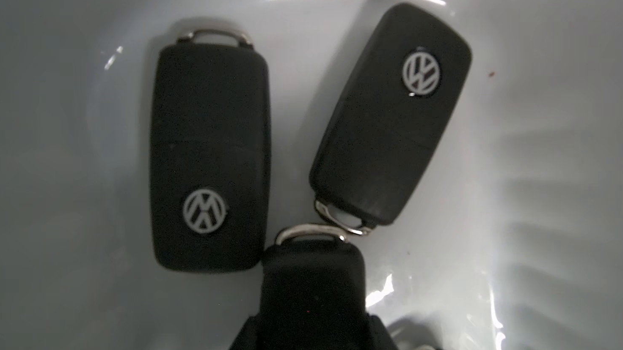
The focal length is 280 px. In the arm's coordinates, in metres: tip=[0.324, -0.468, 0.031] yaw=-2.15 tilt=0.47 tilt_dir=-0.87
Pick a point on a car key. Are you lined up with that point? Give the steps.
Car key: at (314, 278)
Spot straight below the gripper: (317, 329)
Gap right in the image ≈ -0.003 m
Gap up in the image ≈ 0.022 m
Image right, in the arm's axes = (cos(yaw), sin(yaw)) = (cos(-2.15), sin(-2.15)) = (-0.547, -0.837)
Image up, in the arm's axes = (-sin(yaw), cos(yaw)) = (0.837, -0.547)
Move = gap right · image right + gap up · image up = -0.003 · (-0.547, -0.837) + 0.022 · (0.837, -0.547) = (0.020, -0.010) m
New position = tip + move = (0.324, -0.468) + (0.020, -0.010) = (0.344, -0.478) m
Distance to move = √(0.020² + (-0.010)²) = 0.022 m
Lined up (within 0.02 m)? 0.022 ≥ 0.02, so no
